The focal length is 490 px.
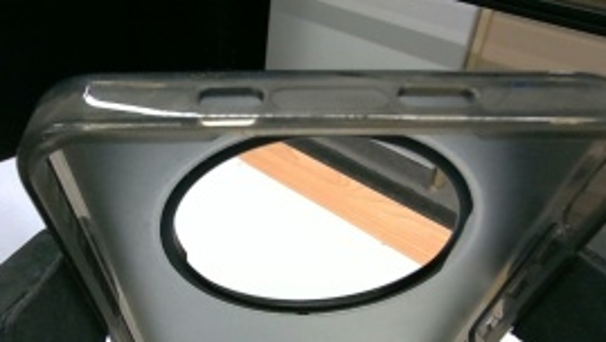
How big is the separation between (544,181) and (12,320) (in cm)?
7.1

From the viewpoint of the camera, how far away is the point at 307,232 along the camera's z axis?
0.510m

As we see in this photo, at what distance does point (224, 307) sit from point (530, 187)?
0.163 feet

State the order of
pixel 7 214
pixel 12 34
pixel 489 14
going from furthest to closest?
pixel 489 14 → pixel 12 34 → pixel 7 214

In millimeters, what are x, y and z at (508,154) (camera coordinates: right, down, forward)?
(24, -2, 60)

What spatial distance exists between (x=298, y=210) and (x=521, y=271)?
466 millimetres

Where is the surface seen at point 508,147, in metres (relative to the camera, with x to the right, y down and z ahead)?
(0.024, -0.003, 0.059)

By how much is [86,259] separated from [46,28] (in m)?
1.242

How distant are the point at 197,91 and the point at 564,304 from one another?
0.068m

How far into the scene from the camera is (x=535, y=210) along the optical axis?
2.66 inches

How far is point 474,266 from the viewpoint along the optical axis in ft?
0.250

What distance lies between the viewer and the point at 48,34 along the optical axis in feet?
3.704

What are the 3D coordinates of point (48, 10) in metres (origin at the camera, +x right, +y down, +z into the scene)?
(-0.584, -0.369, 1.106)

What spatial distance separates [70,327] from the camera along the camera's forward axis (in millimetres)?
76

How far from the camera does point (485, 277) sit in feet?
0.256

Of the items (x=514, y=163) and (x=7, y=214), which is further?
(x=7, y=214)

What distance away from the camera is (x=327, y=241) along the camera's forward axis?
50.1 centimetres

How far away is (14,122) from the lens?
3.763 ft

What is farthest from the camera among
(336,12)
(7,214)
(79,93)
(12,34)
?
(336,12)

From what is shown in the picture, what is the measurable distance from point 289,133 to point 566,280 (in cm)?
5.5

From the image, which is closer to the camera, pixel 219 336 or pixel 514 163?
pixel 514 163

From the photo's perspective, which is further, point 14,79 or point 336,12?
point 336,12

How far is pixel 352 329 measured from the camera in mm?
88
